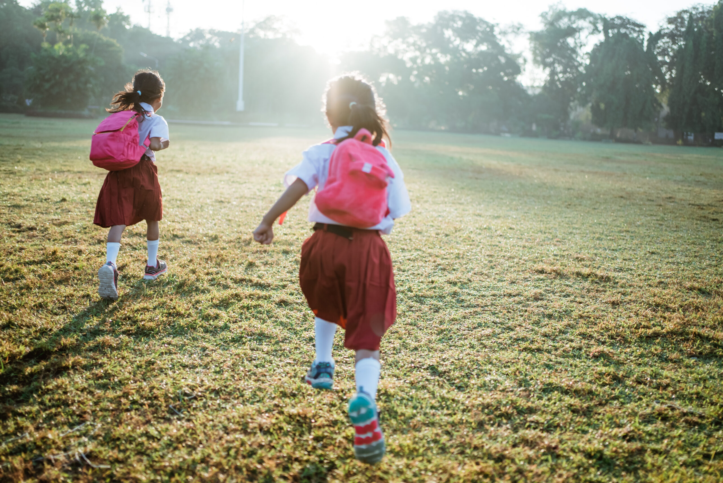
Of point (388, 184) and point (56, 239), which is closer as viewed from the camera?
point (388, 184)

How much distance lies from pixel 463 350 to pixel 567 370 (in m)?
0.51

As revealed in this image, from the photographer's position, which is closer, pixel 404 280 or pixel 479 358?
pixel 479 358

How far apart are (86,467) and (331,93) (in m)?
1.56

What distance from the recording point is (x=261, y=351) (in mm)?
2361

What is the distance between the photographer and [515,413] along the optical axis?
1921 millimetres

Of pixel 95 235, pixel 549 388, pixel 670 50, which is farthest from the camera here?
pixel 670 50

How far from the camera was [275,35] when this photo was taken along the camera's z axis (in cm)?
5097

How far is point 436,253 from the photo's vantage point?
14.1 feet

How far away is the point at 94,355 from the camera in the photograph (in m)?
2.21

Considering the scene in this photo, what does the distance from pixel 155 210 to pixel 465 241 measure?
9.67ft

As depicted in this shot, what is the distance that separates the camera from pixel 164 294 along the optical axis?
3.01 m

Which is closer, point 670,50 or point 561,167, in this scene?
point 561,167

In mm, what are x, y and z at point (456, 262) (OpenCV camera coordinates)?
(822, 180, 4059)

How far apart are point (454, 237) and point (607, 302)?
1.87 meters

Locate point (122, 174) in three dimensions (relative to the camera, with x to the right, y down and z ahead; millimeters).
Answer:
(-1477, -412, 2896)

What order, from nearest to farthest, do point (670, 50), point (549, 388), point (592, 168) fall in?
point (549, 388), point (592, 168), point (670, 50)

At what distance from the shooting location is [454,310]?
3016mm

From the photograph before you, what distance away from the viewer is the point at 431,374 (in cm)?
221

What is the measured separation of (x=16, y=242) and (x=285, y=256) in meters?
2.21

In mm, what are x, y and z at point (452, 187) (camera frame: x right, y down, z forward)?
(1641, -966, 8430)

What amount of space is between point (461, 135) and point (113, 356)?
38.8m

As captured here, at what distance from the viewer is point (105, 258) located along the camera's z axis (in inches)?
143
